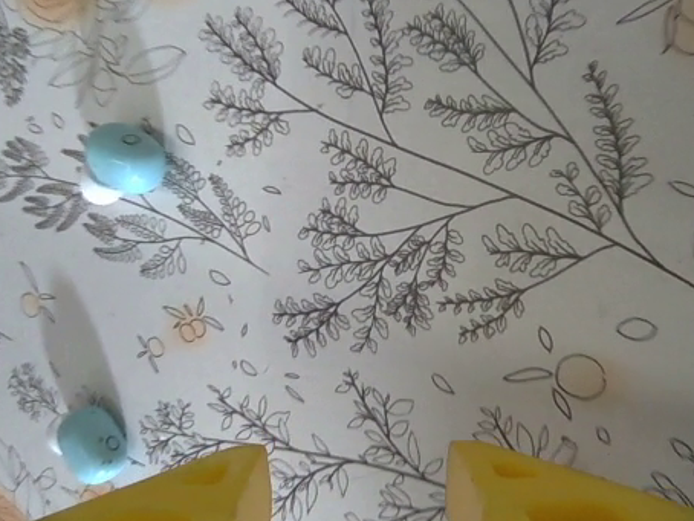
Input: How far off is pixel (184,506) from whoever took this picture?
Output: The estimated depth of pixel (184,506) from the camera is 2.8 inches.
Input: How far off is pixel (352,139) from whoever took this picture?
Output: The estimated depth of pixel (352,139) from the camera is 5.1 inches.
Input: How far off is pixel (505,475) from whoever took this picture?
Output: The estimated depth of pixel (505,475) from the camera is 3.1 inches.
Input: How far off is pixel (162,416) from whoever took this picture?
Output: The estimated depth of pixel (162,416) from the camera is 6.5 inches.
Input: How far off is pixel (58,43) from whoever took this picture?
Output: The estimated depth of pixel (58,43) from the camera is 6.6 inches.
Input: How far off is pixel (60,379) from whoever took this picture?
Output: The estimated depth of pixel (60,379) from the camera is 7.2 inches.
